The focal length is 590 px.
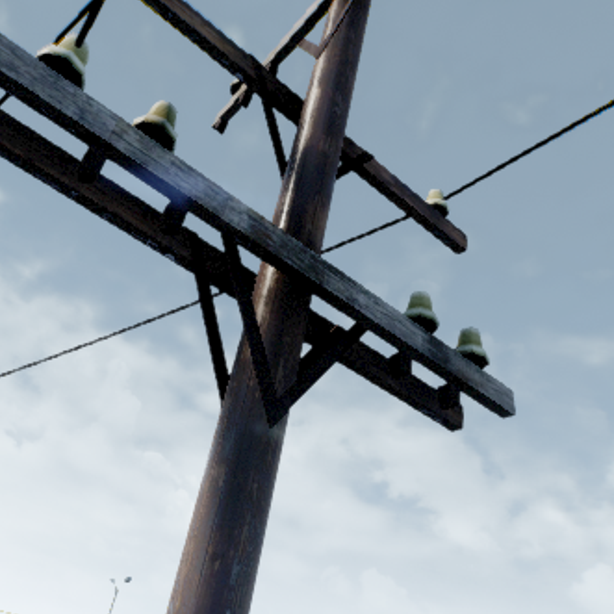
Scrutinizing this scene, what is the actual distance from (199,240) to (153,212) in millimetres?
190

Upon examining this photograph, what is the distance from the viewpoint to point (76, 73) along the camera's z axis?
1.70 m

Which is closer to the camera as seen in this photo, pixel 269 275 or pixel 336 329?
pixel 269 275

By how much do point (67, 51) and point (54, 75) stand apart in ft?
0.27

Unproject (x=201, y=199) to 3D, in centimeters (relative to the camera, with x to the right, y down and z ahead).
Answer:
(-34, -34, 185)

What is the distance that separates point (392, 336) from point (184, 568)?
1.13m

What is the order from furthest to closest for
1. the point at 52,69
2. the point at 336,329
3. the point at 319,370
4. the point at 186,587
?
the point at 336,329 > the point at 319,370 > the point at 52,69 > the point at 186,587

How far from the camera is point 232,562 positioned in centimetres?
152

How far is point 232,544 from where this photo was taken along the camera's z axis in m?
1.54

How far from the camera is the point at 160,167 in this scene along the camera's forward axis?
1.79 m

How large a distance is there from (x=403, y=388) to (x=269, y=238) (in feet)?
3.22

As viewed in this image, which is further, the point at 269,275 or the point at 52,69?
the point at 269,275

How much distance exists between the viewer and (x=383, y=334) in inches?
88.5

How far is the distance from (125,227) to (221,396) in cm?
66

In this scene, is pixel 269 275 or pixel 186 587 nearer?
pixel 186 587

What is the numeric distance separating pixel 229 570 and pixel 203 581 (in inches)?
2.8

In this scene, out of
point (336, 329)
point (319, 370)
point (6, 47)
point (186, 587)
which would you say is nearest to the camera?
point (186, 587)

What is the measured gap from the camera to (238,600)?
149cm

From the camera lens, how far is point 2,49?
5.18ft

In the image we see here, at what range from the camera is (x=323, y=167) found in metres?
2.44

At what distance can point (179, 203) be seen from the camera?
1823 mm

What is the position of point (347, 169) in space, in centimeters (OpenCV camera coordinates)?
(18, -66, 291)

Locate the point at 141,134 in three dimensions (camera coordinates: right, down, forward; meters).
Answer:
(-0.51, -0.52, 1.79)
